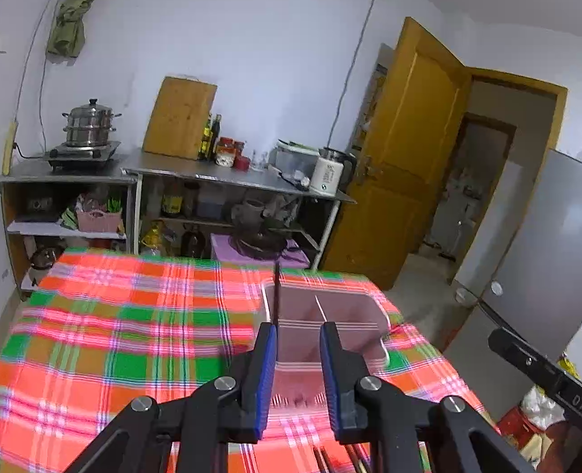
- distance camera the spot at (66, 245)
Give it in cm.
- approximately 111.4 centimeters
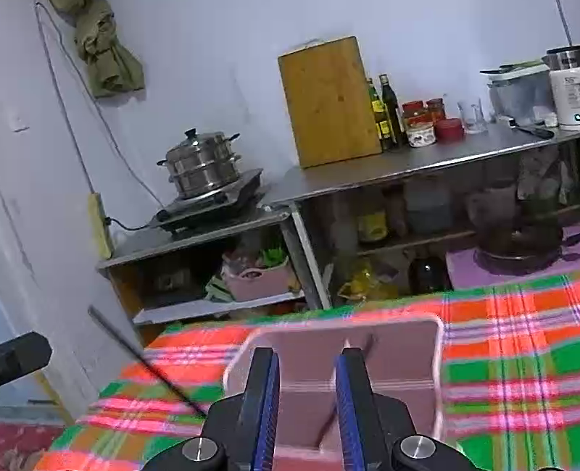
- distance camera the spot at (211, 128)
Give it in cm.
- approximately 177.5 centimeters
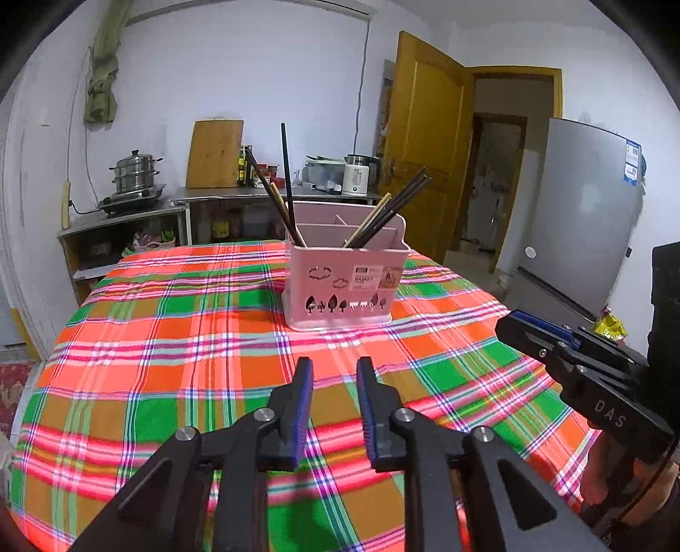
- distance camera the spot at (182, 408)
Give it in cm.
- approximately 19.1 centimeters
